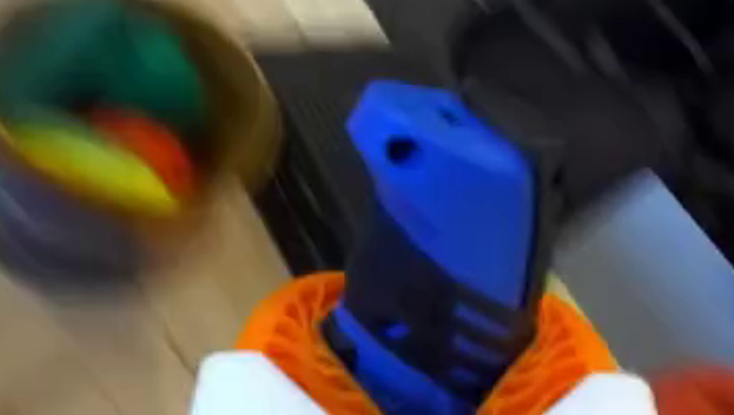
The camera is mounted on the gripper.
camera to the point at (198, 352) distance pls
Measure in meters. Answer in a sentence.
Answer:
Along the camera's viewing axis, the point at (198, 352) is 0.406 meters out.
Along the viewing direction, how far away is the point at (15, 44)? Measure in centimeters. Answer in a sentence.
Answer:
From the viewpoint of this photo, the point at (15, 44) is 34.9 centimeters away.
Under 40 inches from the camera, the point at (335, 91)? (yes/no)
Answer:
yes
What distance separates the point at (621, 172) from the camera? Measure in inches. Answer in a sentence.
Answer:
The point at (621, 172) lies at roughly 58.7 inches from the camera.
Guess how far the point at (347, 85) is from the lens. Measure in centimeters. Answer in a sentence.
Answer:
In camera coordinates, the point at (347, 85) has a depth of 49.2 centimeters.
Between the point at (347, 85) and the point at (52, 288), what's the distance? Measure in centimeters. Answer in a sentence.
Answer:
From the point at (347, 85) to the point at (52, 288) it is 21.5 centimeters.
